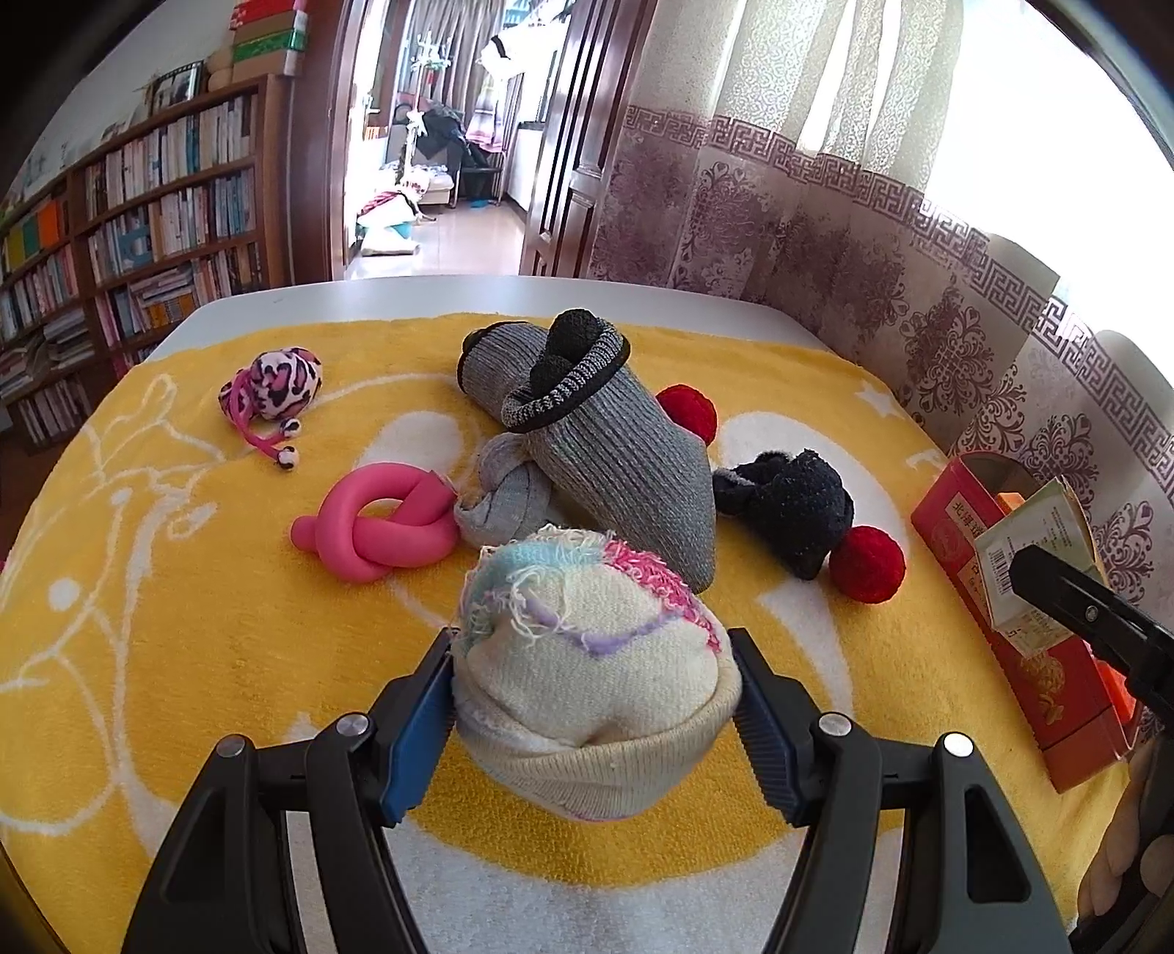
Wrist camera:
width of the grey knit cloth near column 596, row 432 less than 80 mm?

Yes.

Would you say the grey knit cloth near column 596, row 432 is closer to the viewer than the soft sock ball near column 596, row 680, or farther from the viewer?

Farther.

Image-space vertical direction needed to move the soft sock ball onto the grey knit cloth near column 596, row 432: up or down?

Up.

